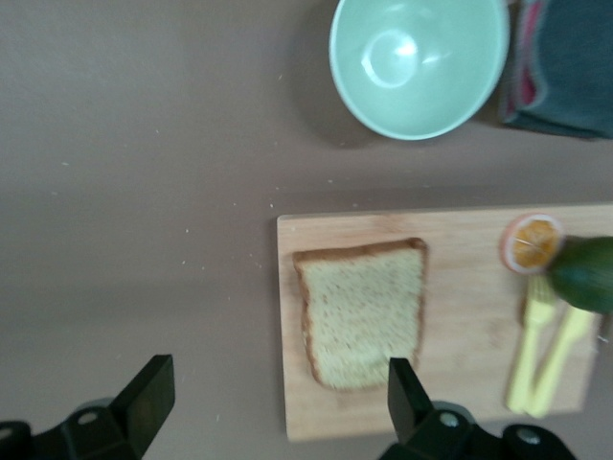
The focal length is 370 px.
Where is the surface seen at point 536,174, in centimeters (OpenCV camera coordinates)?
(20.9, -5.2, 33.8)

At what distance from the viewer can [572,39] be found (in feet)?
0.935

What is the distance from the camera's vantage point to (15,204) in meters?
0.299

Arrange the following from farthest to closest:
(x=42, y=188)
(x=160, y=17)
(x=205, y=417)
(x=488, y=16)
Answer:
1. (x=205, y=417)
2. (x=42, y=188)
3. (x=160, y=17)
4. (x=488, y=16)

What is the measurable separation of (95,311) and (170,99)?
0.200 m

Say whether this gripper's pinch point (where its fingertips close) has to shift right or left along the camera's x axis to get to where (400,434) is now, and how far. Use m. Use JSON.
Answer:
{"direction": "right", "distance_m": 0.042}

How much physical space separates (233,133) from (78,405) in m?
0.303

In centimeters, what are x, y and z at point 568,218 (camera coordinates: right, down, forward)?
(24.1, -1.3, 34.1)

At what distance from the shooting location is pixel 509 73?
30.3 centimetres

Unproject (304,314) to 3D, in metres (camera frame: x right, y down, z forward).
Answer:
(-0.004, 0.074, 0.330)

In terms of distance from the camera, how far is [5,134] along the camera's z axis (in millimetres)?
283

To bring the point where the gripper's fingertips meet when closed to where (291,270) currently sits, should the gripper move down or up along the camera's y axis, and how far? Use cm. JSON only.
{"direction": "up", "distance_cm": 2.5}

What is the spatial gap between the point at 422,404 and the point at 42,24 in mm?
341

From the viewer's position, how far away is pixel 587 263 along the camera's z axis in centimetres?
30.4

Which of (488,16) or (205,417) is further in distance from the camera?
(205,417)

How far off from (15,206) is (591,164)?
50.4 cm

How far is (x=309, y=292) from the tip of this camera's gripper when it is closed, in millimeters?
153

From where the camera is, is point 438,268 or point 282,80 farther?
point 438,268

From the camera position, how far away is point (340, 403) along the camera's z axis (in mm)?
375

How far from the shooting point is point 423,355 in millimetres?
369

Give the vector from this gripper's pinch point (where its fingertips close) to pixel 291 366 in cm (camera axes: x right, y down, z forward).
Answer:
(-0.6, 7.0, 19.3)

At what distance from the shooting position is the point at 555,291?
33.7 cm

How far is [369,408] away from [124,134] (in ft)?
1.133

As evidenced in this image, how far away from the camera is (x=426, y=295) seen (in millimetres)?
349

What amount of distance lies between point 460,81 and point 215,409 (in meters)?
0.372

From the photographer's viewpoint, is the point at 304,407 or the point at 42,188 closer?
the point at 42,188

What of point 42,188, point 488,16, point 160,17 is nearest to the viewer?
point 488,16
